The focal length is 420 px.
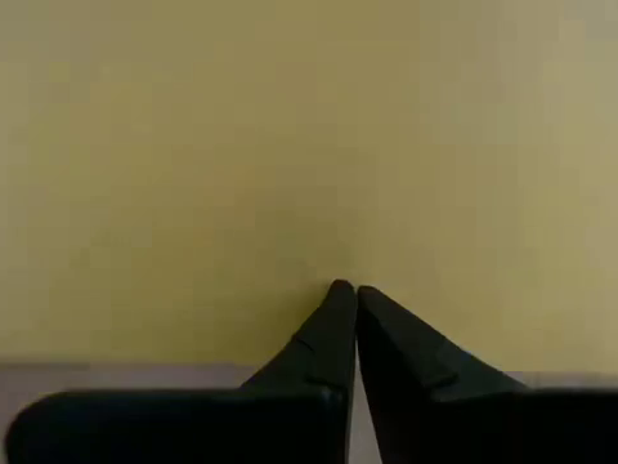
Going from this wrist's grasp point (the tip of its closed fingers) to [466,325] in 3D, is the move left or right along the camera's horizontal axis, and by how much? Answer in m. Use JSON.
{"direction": "right", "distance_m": 0.031}

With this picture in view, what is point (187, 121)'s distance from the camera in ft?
0.332

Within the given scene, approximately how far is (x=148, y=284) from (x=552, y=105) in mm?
112

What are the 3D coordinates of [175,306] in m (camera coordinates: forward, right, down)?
(0.105, -0.033, 0.018)

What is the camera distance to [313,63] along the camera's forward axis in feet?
0.337

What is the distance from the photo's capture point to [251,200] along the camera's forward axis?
0.104m

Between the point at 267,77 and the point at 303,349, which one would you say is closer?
the point at 303,349

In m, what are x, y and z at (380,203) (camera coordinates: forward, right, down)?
(0.107, 0.018, -0.007)

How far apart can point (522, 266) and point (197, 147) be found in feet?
0.296

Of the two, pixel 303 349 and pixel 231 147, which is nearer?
pixel 303 349

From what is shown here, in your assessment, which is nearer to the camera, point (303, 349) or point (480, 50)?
point (303, 349)

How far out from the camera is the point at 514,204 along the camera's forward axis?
4.25 inches

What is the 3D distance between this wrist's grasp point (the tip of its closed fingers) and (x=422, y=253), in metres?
0.023

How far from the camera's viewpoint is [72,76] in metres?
0.096

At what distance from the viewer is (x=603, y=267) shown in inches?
4.38

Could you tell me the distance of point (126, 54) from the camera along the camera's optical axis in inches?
3.84

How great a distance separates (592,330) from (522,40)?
0.082 meters

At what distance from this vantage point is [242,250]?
0.345 ft

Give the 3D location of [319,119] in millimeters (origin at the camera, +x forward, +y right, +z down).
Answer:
(104, 3, -28)

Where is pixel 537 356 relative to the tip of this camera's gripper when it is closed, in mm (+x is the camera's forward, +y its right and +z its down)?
(9, 53, 16)

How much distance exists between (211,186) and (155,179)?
13mm

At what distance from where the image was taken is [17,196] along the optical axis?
99 mm

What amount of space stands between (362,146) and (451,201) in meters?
0.027

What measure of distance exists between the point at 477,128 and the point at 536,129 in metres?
0.016
